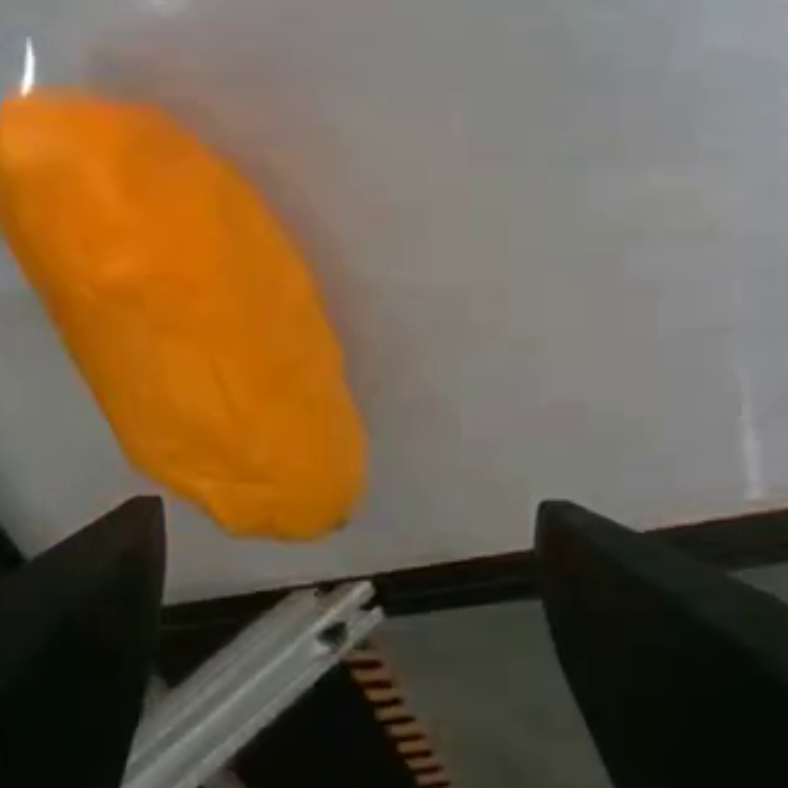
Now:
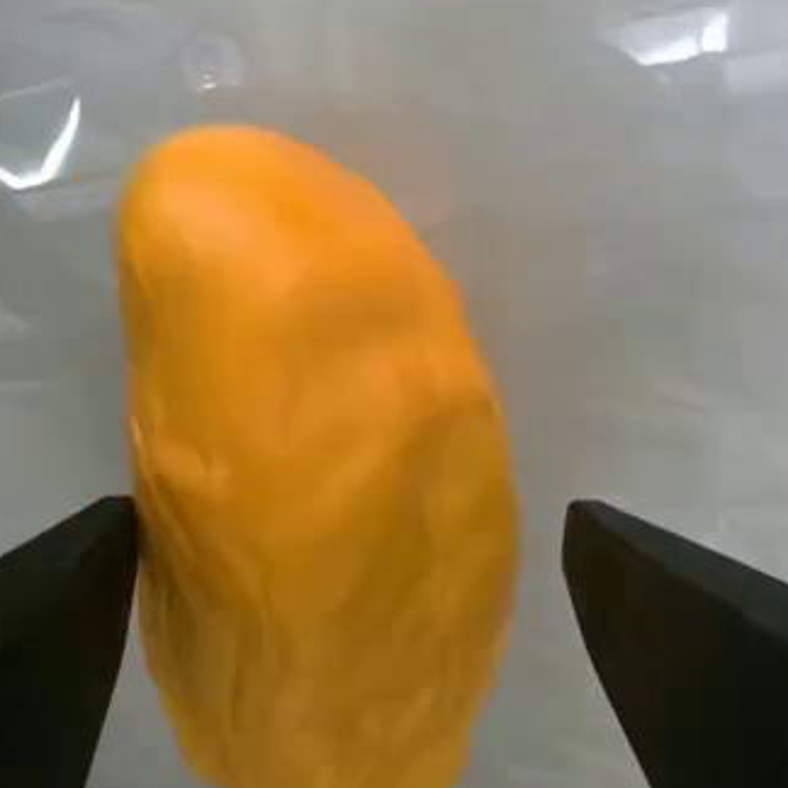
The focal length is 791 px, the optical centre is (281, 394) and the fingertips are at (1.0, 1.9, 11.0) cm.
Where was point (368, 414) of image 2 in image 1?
[186, 226]
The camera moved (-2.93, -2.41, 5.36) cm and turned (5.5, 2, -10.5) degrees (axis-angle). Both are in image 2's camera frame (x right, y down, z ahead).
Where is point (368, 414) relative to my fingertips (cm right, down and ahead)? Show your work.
Same point in image 1: (186, 226)
Lens distortion: small
Corrected for the turn = (186, 226) rotated by (-5.5, -2, 10.5) degrees = (185, 286)
Disparity in x = 185 − 368 = -183 px
Pixels from centre = 185 − 281 = -96 px
Depth = (focal length × move right − pixels from centre × move ahead) / disparity = (791 × (-2.93) − (-96) × 5.36) / (-183) = (-2317.63 − (-514.56)) / (-183) = -1803.07 / (-183) = 9.9 cm
Right of the camera = (x − centre x) × depth / focal length = (368 − 281) × 9.9 / 791 = 1.1 cm
Down from the camera = (y − centre y) × depth / focal length = (414 − 394) × 9.9 / 791 = 0.3 cm
Offset = (right, down, depth) − fingertips = (1.1, 0.3, 9.9) − (1.0, 1.9, 11.0) = (0.1, -1.6, -1.1) cm
Is that point where the fingertips would close? no
